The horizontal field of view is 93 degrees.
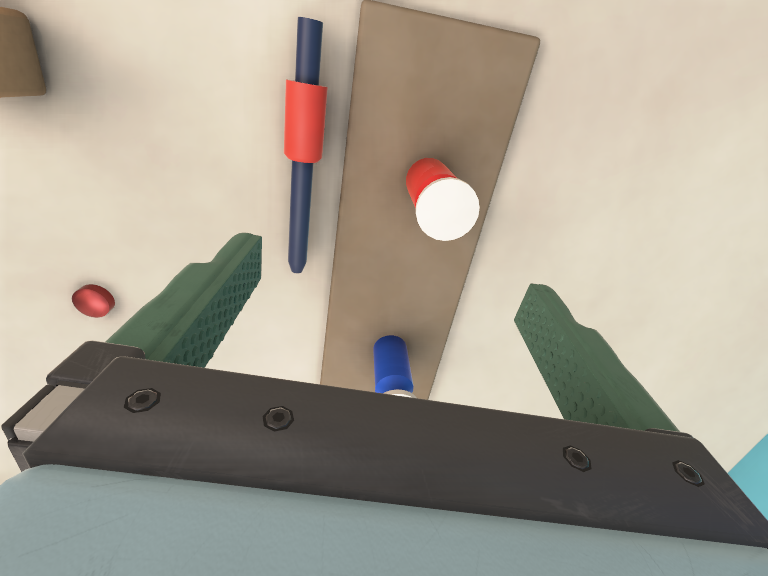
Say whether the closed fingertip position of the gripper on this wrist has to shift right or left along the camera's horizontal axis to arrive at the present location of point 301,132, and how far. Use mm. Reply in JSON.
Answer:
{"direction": "left", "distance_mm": 62}

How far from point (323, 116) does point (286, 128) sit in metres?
0.027

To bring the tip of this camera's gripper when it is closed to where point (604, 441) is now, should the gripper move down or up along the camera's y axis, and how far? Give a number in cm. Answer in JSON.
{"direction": "down", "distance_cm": 3.1}

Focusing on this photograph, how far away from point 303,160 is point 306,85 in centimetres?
4.7

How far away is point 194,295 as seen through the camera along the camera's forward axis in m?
0.101

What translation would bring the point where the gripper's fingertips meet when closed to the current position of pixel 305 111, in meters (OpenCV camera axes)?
(-0.058, -0.115, 0.090)

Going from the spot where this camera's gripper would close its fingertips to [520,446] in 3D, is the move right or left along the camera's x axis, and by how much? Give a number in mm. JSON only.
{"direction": "right", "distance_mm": 18}

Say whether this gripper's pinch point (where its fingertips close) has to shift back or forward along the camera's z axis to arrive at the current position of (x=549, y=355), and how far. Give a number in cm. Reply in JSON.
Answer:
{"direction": "back", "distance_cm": 2.5}

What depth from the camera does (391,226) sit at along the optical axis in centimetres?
32.0

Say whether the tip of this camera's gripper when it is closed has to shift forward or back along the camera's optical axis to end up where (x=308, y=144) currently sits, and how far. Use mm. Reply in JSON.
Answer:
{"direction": "forward", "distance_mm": 101}

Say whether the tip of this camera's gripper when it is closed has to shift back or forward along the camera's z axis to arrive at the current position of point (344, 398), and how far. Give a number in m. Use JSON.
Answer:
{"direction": "back", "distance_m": 0.089}

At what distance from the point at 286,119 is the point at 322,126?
0.081ft

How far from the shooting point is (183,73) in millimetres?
262

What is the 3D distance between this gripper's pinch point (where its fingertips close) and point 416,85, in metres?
0.186

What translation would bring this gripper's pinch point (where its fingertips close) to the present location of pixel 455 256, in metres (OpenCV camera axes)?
(0.062, -0.026, 0.185)

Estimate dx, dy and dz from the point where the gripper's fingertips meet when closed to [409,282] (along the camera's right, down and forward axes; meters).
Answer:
(0.020, -0.002, 0.196)

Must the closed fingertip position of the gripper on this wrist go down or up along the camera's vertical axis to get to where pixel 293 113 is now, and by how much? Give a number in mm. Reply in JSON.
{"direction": "up", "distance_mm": 114}

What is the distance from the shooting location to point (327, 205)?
0.315 metres

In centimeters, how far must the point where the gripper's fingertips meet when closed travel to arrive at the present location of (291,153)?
15.6

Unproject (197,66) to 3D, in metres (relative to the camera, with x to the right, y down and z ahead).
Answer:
(-0.134, -0.159, 0.260)
